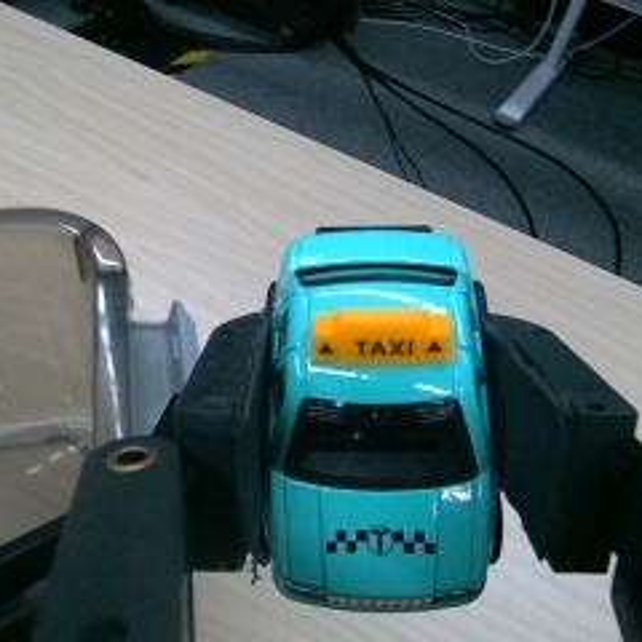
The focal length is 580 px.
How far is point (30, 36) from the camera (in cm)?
51.0
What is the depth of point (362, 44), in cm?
184.4
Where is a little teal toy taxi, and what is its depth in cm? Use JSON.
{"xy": [375, 442], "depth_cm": 8.4}
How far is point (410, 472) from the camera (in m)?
0.083
